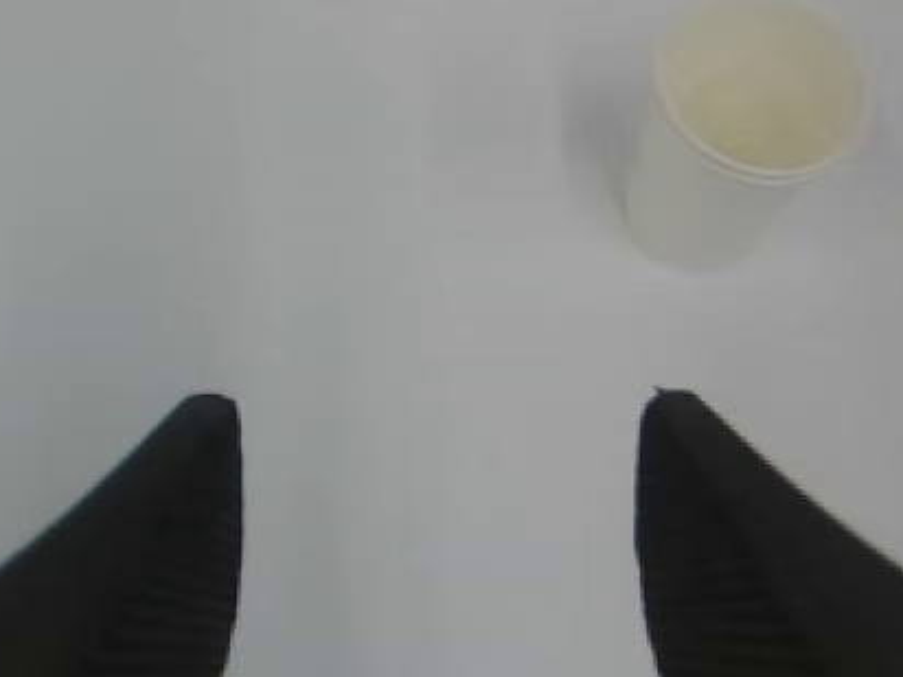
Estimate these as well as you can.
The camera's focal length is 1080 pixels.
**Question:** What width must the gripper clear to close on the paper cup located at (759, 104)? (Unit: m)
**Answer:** Approx. 0.060 meters

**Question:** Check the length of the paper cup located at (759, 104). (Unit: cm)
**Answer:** Approx. 9.6 centimeters

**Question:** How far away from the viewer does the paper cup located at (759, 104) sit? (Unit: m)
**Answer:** Approx. 0.368 meters

